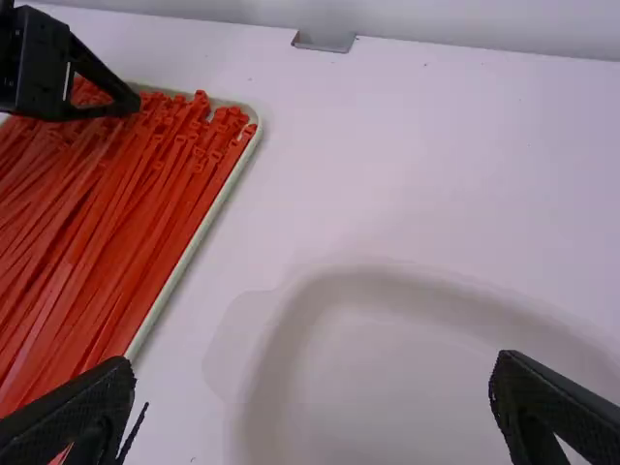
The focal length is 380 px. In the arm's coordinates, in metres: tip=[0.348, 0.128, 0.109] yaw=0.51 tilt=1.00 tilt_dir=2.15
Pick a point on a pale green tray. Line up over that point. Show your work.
Pale green tray: pixel (186, 254)
Spot straight below the gripper: (345, 424)
Offset right in the image ≈ -0.107 m
Offset up in the image ≈ 0.112 m
Image right, in the arm's axes = (cos(yaw), sin(yaw)) = (cos(0.51), sin(0.51)) = (0.873, 0.488)
Image up, in the arm's axes = (-sin(yaw), cos(yaw)) = (-0.488, 0.873)
Move = offset right × image right + offset up × image up = -0.107 × (0.873, 0.488) + 0.112 × (-0.488, 0.873) = (-0.148, 0.046) m
New position = tip + move = (0.348, 0.128) + (-0.148, 0.046) = (0.200, 0.174) m
Distance to move = √((-0.148)² + 0.046²) = 0.155 m
Lined up before the move (within 0.02 m)? 0.155 ≥ 0.02, so no
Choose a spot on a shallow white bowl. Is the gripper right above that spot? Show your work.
Shallow white bowl: pixel (387, 277)
Spot straight below the gripper: (345, 424)
Offset right in the image ≈ 0.030 m
Offset up in the image ≈ 0.075 m
Image right, in the arm's axes = (cos(yaw), sin(yaw)) = (cos(0.51), sin(0.51)) = (0.873, 0.488)
Image up, in the arm's axes = (-sin(yaw), cos(yaw)) = (-0.488, 0.873)
Move = offset right × image right + offset up × image up = 0.030 × (0.873, 0.488) + 0.075 × (-0.488, 0.873) = (-0.010, 0.080) m
New position = tip + move = (0.348, 0.128) + (-0.010, 0.080) = (0.338, 0.208) m
Distance to move = √((-0.010)² + 0.080²) = 0.081 m
Lined up (within 0.02 m)? 0.081 ≥ 0.02, so no
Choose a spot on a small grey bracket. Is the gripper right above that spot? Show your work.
Small grey bracket: pixel (324, 42)
Spot straight below the gripper: (345, 424)
Offset right in the image ≈ -0.002 m
Offset up in the image ≈ 0.367 m
Image right, in the arm's axes = (cos(yaw), sin(yaw)) = (cos(0.51), sin(0.51)) = (0.873, 0.488)
Image up, in the arm's axes = (-sin(yaw), cos(yaw)) = (-0.488, 0.873)
Move = offset right × image right + offset up × image up = -0.002 × (0.873, 0.488) + 0.367 × (-0.488, 0.873) = (-0.181, 0.319) m
New position = tip + move = (0.348, 0.128) + (-0.181, 0.319) = (0.167, 0.447) m
Distance to move = √((-0.181)² + 0.319²) = 0.367 m
Lined up (within 0.02 m)? 0.367 ≥ 0.02, so no
